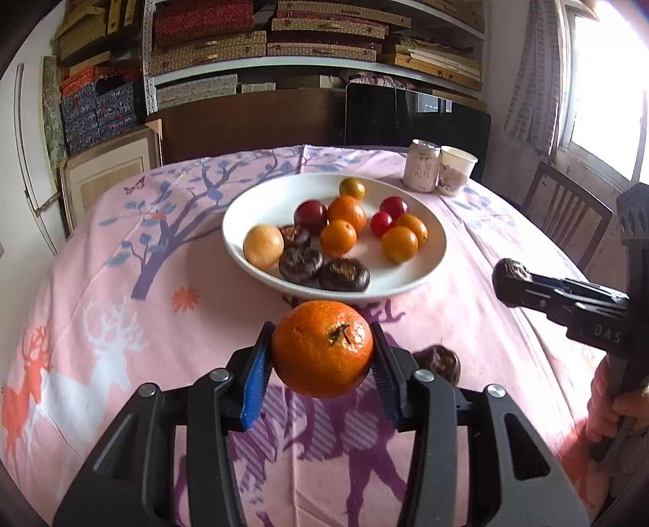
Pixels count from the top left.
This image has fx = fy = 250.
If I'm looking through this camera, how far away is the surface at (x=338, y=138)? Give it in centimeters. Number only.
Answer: 109.4
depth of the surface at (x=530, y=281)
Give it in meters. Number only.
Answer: 0.125
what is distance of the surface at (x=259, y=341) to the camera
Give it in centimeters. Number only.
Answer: 10.0
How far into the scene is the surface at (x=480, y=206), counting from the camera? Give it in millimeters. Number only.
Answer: 389
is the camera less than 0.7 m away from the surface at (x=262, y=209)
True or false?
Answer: True
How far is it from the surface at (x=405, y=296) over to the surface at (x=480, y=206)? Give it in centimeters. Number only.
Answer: 30.0
